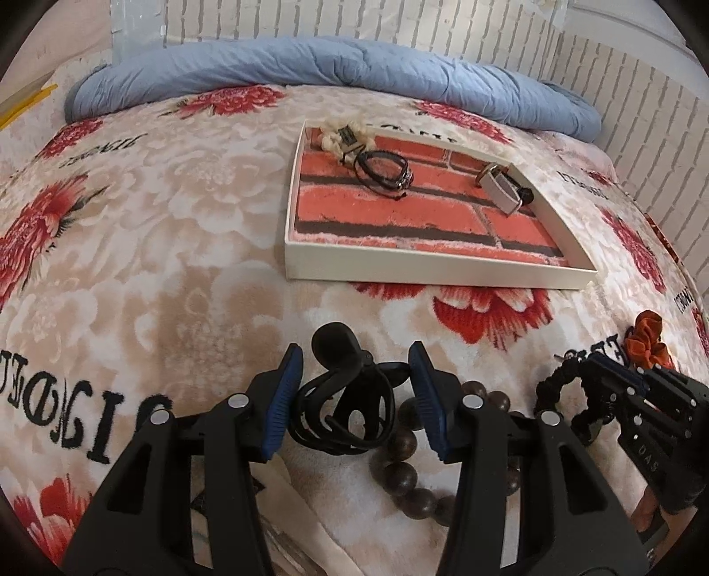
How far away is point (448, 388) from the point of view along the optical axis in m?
0.083

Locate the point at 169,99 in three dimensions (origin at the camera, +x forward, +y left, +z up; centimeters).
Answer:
(49.3, 50.5, 50.0)

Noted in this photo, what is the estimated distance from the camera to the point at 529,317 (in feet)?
0.668

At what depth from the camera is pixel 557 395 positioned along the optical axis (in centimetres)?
13.8

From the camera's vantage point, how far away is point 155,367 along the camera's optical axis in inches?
5.06

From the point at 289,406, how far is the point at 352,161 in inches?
10.17

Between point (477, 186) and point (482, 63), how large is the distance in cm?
111.6

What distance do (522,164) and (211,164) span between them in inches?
20.62

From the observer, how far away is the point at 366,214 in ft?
0.799

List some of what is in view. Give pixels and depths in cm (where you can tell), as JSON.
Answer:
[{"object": "rolled blue duvet", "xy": [333, 71], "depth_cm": 57.2}, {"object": "cream tray", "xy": [438, 275], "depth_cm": 19.2}, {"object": "silver band", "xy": [503, 188]}, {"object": "floral blanket", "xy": [155, 221], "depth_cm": 20.1}, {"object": "white brick-pattern wall", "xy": [399, 22]}, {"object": "black cord bracelet", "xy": [383, 173]}]

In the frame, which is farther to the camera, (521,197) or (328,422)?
(521,197)

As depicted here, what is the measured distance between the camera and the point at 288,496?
8.6 cm

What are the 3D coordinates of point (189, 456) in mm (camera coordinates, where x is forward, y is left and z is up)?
(61, 51, -54)

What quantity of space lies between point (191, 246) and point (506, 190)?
37.5cm

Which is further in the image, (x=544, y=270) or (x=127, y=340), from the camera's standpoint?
(x=544, y=270)

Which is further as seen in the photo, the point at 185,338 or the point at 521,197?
the point at 521,197

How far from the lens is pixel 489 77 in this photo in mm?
642

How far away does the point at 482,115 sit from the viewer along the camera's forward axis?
0.684 m
